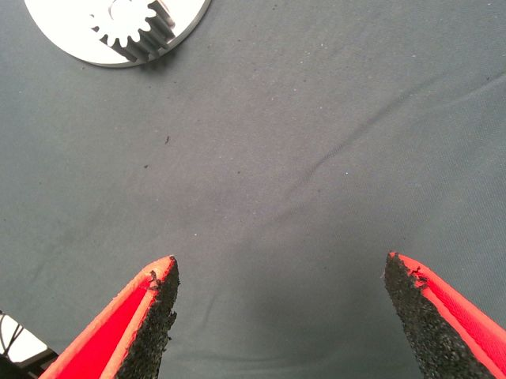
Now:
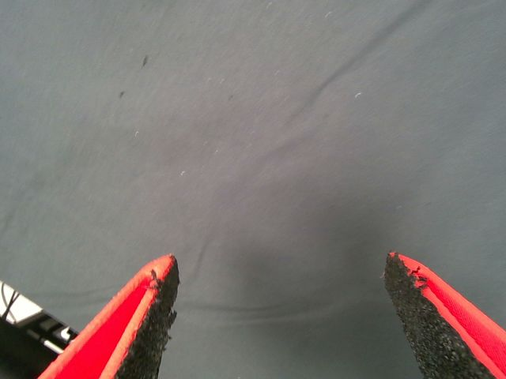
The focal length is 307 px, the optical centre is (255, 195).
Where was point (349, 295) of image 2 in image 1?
[342, 348]
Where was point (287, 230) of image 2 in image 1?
[286, 287]
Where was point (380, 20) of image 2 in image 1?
[363, 114]
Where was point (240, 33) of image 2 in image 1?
[248, 121]
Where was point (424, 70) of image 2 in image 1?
[401, 154]
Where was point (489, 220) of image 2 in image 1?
[464, 282]
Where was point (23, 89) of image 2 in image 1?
[62, 160]
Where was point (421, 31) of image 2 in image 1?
[397, 123]
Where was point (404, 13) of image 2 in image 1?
[382, 109]
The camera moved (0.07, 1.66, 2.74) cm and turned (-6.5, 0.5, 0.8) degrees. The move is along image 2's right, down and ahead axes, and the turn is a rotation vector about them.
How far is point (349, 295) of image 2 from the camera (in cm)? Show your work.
Same point in image 1: (342, 348)
Lens distortion: small
Corrected for the turn = (342, 348) rotated by (6.5, -0.5, -0.8) degrees = (337, 305)
Shift in x = 337 − 349 = -12 px
Pixels from centre = 337 − 255 = 82 px
Depth = (focal length × move right − pixels from centre × move ahead) / shift = (307 × 0.07 − 82 × 2.74) / (-12) = (21.49 − 224.68) / (-12) = -203.19 / (-12) = 16.9 cm
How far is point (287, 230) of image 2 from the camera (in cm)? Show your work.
Same point in image 1: (286, 287)
Lens distortion: small
Corrected for the turn = (286, 287) rotated by (6.5, -0.5, -0.8) degrees = (284, 250)
Shift in y = 250 − 230 = 20 px
Pixels from centre = 250 − 195 = 55 px
Depth = (focal length × move down − pixels from centre × move ahead) / shift = (307 × 1.66 − 55 × 2.74) / 20 = (509.62 − 150.7) / 20 = 358.92 / 20 = 17.9 cm
